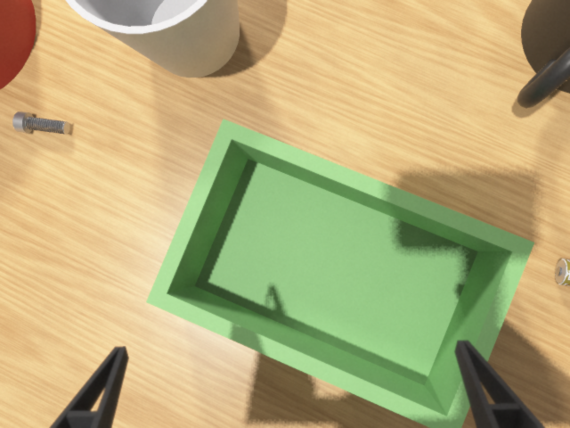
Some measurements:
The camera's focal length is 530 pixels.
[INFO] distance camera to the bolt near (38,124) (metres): 0.316
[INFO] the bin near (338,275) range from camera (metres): 0.303
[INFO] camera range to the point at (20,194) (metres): 0.324
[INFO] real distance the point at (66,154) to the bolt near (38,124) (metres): 0.023
